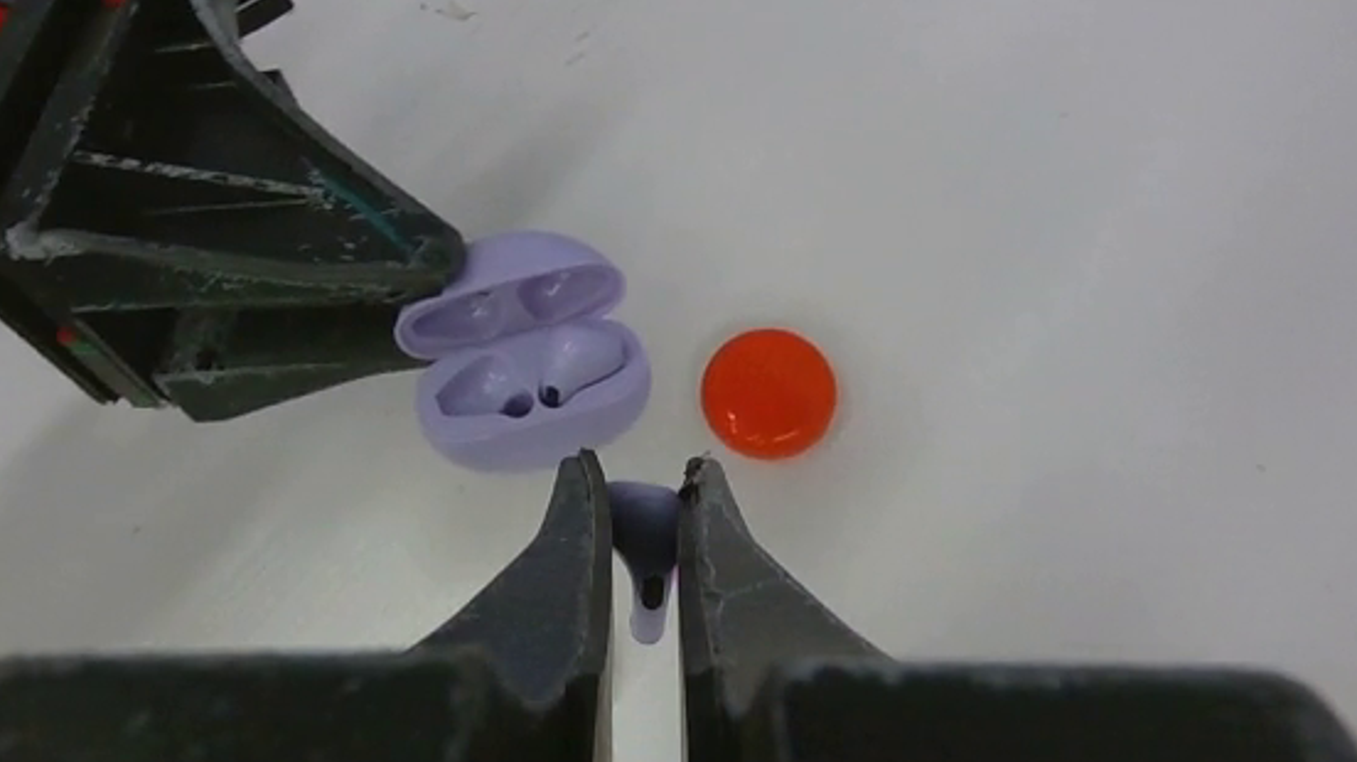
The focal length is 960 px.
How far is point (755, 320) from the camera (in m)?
0.38
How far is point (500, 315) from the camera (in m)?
0.20
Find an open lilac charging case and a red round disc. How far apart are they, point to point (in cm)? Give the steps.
Open lilac charging case: at (532, 355), depth ≈ 19.5 cm
Red round disc: at (765, 392), depth ≈ 34.3 cm
Offset in the image plane ≈ 6.4 cm
Depth offset = 34.3 - 19.5 = 14.8 cm
Straight-line distance = √(offset in the image plane² + depth offset²) = √(6.4² + 14.8²) = 16.1 cm
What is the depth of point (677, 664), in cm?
7.3
